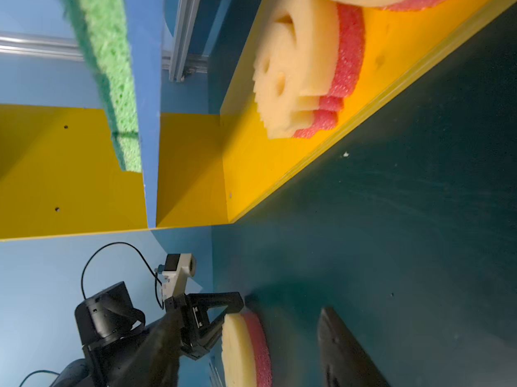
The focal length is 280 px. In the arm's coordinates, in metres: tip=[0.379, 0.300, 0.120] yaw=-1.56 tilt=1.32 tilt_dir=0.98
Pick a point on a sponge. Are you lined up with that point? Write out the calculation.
Sponge: at (99, 37)
Going straight down, the gripper lands at: (469, 288)
Offset right in the picture ~ -0.022 m
Offset up in the picture ~ 0.099 m
Picture right, in the arm's axes = (cos(yaw), sin(yaw)) = (cos(-1.56), sin(-1.56)) = (0.011, -1.000)
Picture up, in the arm's axes = (-sin(yaw), cos(yaw)) = (1.000, 0.011)
Move = offset right * picture right + offset up * picture up = -0.022 * (0.011, -1.000) + 0.099 * (1.000, 0.011) = (0.099, 0.023) m
New position = tip + move = (0.379, 0.300) + (0.099, 0.023) = (0.478, 0.323) m
Distance to move = sqrt(0.099**2 + 0.023**2) = 0.102 m
Lined up (within 0.02 m)? 0.102 >= 0.02, so no
